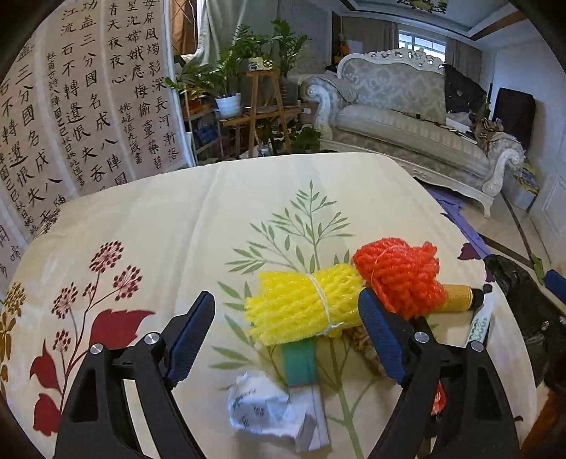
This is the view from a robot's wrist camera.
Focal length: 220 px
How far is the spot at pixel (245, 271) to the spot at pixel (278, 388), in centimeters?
10.6 cm
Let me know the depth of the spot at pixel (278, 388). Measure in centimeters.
10.9 cm
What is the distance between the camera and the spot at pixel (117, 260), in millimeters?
196 mm
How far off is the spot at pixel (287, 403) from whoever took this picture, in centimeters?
10.0 cm
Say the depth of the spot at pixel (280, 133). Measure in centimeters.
131.7 cm
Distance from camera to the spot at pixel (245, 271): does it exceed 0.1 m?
Yes
